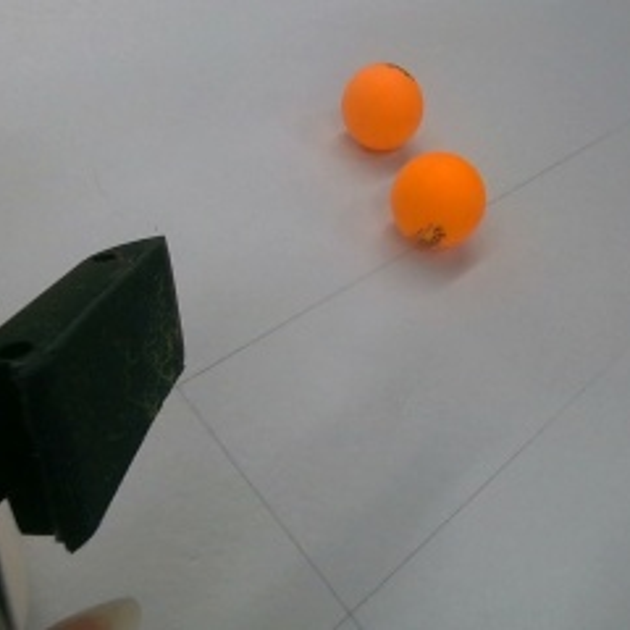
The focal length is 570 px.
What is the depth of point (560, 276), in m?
0.253
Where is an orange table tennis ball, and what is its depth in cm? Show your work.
Position in the image: (384, 101)
Edges: (381, 64), (381, 148)
Size in pixels = 148 - 64 = 84 px
True size ≈ 3.8 cm
Depth = focal length × true size / size in pixels = 570 × 3.8 / 84 = 25.8 cm
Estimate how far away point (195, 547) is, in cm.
16.4
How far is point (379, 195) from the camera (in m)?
0.268
